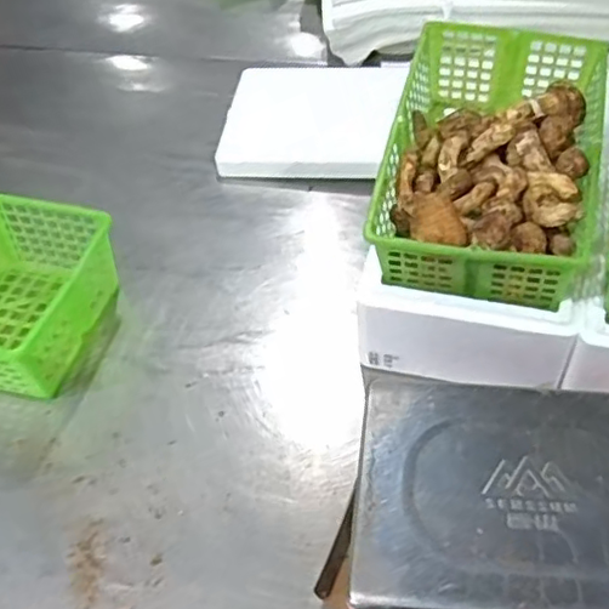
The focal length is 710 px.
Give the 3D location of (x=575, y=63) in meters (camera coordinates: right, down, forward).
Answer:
(0.317, -0.280, 0.830)

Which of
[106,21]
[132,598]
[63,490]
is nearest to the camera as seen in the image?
[132,598]

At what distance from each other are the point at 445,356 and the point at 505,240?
0.565 feet

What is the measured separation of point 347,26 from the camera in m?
1.17

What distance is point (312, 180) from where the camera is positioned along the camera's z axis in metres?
1.02

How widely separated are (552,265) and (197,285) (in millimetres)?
448

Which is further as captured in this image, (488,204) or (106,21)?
(106,21)

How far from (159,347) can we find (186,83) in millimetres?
650

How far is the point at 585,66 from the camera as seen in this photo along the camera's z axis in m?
0.83

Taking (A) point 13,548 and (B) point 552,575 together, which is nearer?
(B) point 552,575

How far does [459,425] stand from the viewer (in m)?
0.63

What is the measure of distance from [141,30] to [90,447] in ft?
3.02

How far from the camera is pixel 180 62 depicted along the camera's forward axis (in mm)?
1371

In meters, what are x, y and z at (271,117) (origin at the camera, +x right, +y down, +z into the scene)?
(-0.045, -0.272, 1.088)

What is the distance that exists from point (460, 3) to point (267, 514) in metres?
0.83

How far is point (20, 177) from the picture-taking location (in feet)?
3.30

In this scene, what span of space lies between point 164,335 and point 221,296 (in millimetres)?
85

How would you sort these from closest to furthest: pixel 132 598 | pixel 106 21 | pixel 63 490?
pixel 132 598 → pixel 63 490 → pixel 106 21

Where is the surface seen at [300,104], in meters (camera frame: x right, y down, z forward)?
(-0.003, -0.294, 1.099)

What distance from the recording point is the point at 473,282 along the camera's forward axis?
0.71 m

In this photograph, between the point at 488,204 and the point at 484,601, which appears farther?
the point at 488,204

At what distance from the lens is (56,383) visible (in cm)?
81.1

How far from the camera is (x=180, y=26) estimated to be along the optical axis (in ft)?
4.60
